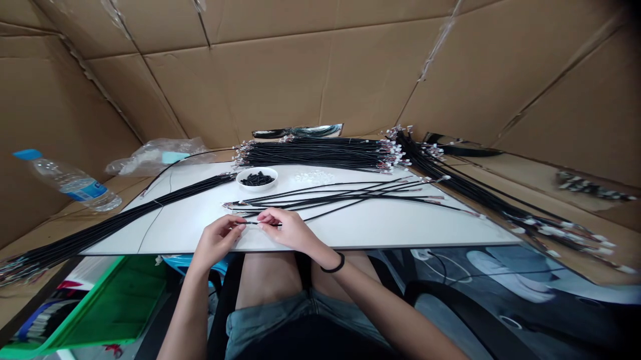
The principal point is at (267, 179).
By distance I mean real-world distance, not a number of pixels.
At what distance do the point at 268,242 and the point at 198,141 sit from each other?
59.4 cm

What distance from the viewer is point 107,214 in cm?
41.7

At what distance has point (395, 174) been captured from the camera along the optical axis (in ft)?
1.494

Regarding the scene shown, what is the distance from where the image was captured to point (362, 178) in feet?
1.484

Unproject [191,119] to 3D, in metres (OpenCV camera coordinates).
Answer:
(-0.317, -0.335, 0.663)

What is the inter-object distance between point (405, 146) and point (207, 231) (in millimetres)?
669

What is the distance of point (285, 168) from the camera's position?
53.6 cm

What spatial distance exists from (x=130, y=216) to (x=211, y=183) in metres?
0.217

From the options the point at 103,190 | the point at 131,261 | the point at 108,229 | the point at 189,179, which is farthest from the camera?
the point at 131,261

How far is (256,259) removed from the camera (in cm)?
37.7

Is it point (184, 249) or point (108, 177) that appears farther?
point (108, 177)

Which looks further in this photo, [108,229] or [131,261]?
[131,261]

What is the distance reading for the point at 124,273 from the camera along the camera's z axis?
664mm

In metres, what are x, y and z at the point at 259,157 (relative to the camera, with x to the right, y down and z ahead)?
(-0.027, -0.103, 0.577)

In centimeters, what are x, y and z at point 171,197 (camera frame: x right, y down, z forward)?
(-26.1, 6.4, 43.0)

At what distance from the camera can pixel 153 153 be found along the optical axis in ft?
2.315

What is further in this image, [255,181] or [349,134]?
[349,134]

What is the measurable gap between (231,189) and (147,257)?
2.167 ft

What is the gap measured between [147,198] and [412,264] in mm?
1205

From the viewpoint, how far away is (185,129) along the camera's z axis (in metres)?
0.683

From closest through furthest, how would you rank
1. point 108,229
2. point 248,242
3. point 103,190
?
point 248,242
point 108,229
point 103,190

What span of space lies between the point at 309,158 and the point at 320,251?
395 mm

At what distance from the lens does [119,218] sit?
0.380 meters
